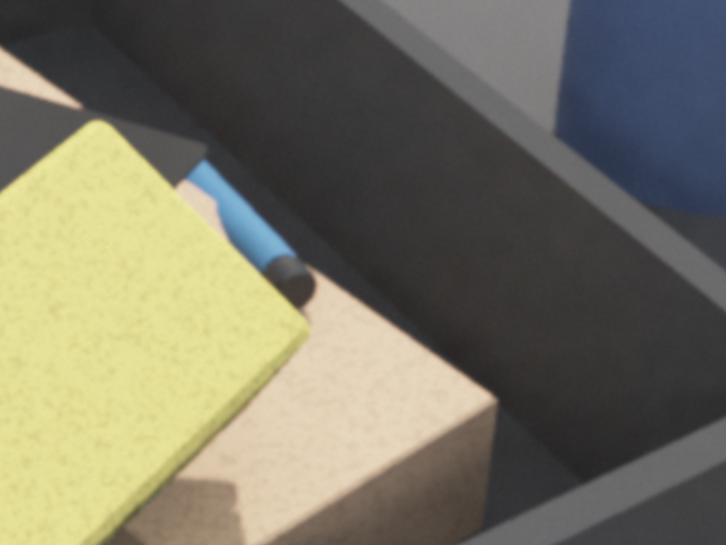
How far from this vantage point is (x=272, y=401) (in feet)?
1.459

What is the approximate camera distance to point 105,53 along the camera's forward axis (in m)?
0.617

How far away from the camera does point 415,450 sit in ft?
1.431

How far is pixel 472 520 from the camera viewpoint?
1.535 feet

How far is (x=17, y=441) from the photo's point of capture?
366 mm
